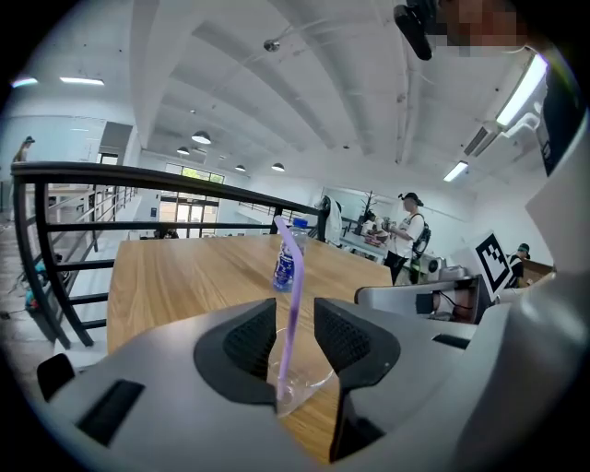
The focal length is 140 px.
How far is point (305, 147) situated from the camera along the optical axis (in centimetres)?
540.2

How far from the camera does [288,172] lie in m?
5.954

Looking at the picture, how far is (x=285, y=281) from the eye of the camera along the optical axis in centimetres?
37.0

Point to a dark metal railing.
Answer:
(138, 175)

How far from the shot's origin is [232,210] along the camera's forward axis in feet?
22.132

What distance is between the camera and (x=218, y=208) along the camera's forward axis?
6513 mm

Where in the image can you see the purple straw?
(297, 279)

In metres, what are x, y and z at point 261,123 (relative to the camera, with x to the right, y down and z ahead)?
(-1.165, -3.697, 3.911)

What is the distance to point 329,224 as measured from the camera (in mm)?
1285

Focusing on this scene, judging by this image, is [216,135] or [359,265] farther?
[216,135]

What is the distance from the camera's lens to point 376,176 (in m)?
4.367

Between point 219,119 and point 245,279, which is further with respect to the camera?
point 219,119

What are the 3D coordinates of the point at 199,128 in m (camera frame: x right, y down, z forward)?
(-3.605, -3.941, 3.853)

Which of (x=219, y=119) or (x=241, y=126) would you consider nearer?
(x=219, y=119)

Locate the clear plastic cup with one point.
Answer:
(309, 378)

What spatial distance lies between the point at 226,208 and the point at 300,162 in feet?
14.013

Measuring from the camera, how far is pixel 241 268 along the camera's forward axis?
44.6 centimetres

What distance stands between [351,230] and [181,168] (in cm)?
730.0

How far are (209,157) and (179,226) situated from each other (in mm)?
6700

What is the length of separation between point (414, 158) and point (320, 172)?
3.449 meters
